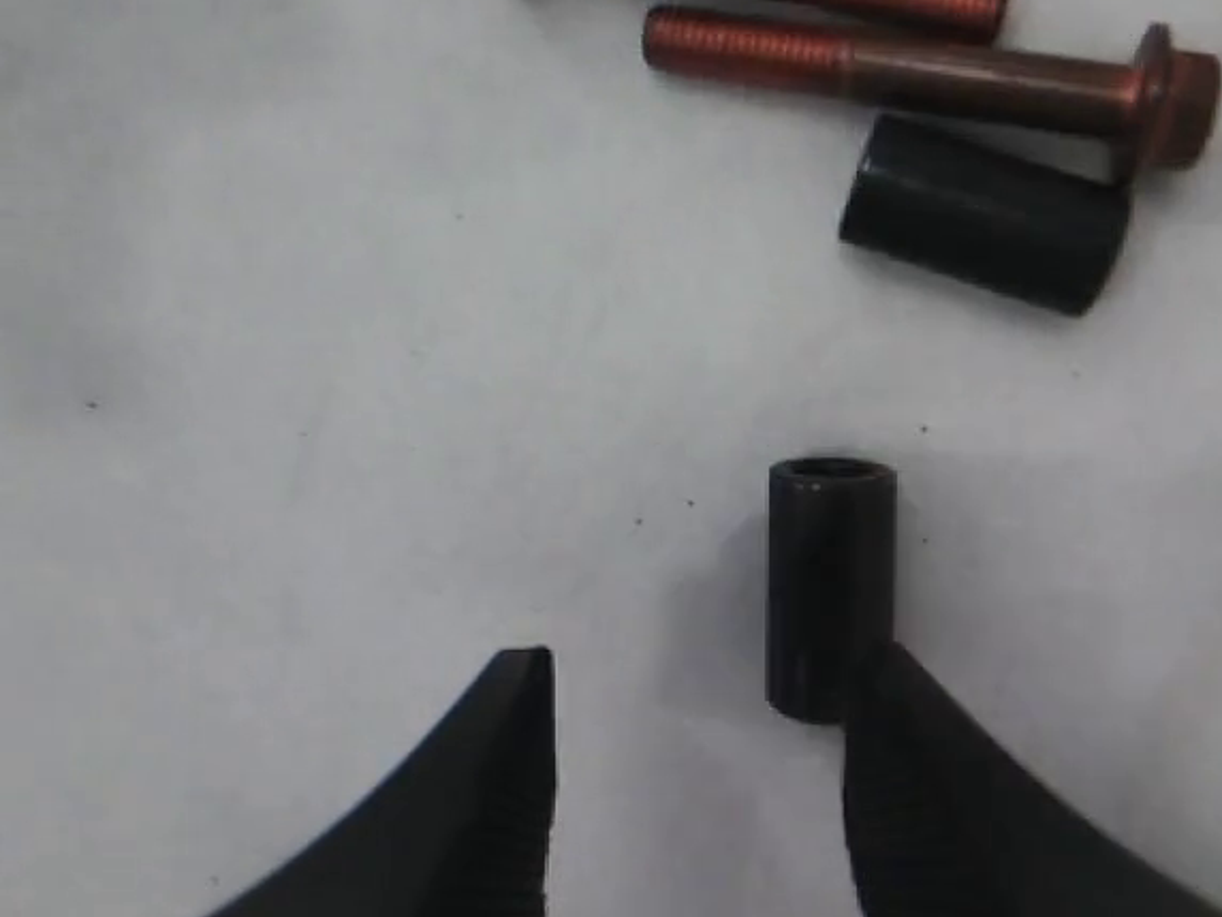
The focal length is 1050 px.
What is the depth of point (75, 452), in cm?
17.0
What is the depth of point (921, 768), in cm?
8.9
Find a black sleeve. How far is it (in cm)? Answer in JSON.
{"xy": [983, 214], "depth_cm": 13.4}
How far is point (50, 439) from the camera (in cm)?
17.1
